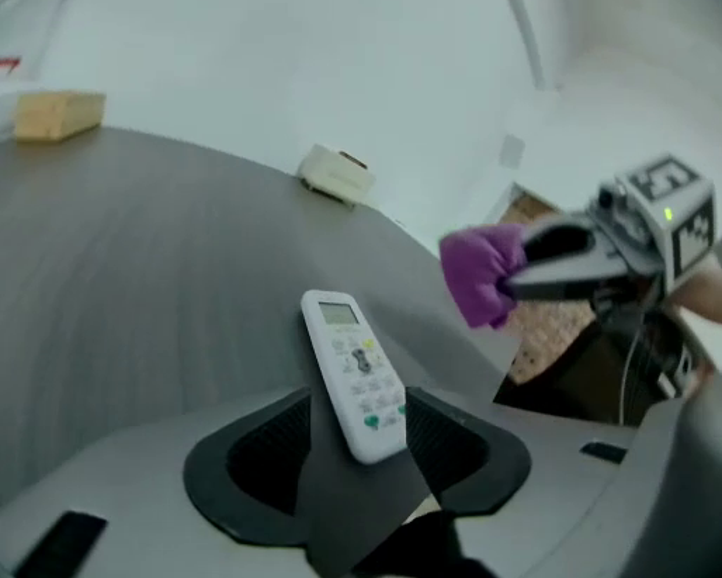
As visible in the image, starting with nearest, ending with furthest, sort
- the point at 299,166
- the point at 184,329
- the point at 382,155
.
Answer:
the point at 184,329 < the point at 299,166 < the point at 382,155

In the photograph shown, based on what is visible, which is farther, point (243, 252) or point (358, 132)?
point (358, 132)

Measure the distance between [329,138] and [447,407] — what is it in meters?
0.805

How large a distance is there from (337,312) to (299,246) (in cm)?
14.3

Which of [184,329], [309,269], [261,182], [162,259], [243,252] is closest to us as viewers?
[184,329]

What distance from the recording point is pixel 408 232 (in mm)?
870

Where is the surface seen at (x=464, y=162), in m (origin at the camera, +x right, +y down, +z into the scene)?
(0.578, -0.706, 1.012)

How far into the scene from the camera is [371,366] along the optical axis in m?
0.137

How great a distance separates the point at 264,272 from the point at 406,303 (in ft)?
0.631

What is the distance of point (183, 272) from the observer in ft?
0.445

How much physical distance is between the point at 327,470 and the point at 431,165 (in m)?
1.155

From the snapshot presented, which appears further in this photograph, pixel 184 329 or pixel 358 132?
pixel 358 132

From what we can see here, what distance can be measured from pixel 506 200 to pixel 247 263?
1.780m

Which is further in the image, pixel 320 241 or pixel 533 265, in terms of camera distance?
pixel 320 241

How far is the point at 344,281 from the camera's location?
0.838 feet

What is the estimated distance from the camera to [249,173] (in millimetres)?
429

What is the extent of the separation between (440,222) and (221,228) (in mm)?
1289

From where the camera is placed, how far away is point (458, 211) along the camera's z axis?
1279 mm

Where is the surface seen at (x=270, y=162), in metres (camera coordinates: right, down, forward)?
(-0.292, -0.411, 0.592)

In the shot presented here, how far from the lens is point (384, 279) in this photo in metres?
0.329

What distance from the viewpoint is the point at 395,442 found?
0.103m

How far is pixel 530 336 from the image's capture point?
1348 mm

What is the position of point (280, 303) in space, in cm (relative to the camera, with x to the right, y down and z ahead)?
(-6.8, 1.2, 17.0)
